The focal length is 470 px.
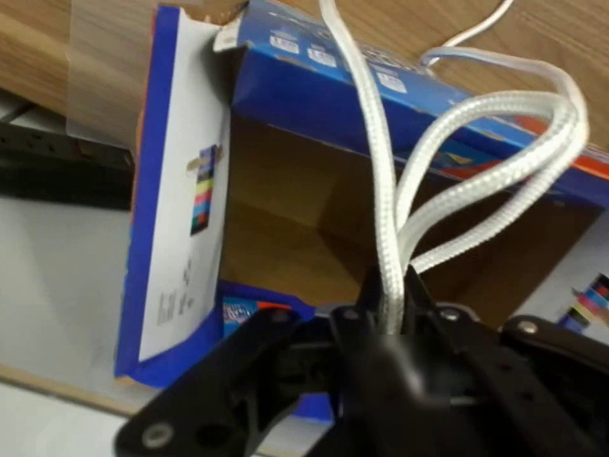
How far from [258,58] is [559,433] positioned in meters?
0.139

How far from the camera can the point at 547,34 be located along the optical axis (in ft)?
1.253

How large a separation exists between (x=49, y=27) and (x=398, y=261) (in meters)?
0.348

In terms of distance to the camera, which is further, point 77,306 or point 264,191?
point 264,191

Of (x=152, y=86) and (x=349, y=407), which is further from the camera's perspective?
(x=152, y=86)

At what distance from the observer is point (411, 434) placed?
7.6cm

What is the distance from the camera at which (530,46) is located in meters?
0.385

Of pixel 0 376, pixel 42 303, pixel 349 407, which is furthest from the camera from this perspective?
pixel 42 303

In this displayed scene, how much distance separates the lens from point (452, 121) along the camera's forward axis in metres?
0.155

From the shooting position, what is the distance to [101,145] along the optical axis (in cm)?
36.8

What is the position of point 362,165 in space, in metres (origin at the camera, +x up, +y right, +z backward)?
(0.059, 0.054, -0.432)

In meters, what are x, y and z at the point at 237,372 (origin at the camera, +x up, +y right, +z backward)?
(-0.031, -0.015, -0.101)

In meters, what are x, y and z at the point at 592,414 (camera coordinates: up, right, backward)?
(-0.043, 0.066, -0.107)

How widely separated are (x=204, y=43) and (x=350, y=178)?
0.898 ft

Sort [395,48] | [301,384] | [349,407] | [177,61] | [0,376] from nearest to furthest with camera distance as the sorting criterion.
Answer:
[349,407] < [301,384] < [177,61] < [0,376] < [395,48]

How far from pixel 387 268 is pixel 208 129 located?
10.8 cm

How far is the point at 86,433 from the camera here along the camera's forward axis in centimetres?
21.2

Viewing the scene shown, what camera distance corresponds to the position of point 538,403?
0.086 meters

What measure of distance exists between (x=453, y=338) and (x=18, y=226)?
282mm

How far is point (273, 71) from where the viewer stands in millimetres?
170

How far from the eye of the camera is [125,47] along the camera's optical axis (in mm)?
366

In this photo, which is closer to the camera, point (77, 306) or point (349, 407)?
point (349, 407)

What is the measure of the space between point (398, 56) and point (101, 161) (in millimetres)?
248
